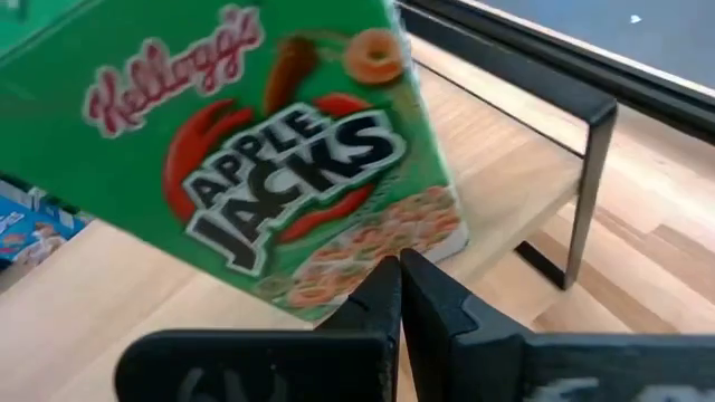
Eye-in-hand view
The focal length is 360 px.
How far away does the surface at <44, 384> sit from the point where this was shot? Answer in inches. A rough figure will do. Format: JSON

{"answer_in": 7}

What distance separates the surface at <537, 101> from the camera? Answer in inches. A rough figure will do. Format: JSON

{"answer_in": 5}

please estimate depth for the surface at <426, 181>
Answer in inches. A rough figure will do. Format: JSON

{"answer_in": 4}

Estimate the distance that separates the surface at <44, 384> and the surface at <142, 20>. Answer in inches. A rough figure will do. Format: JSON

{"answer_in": 9}

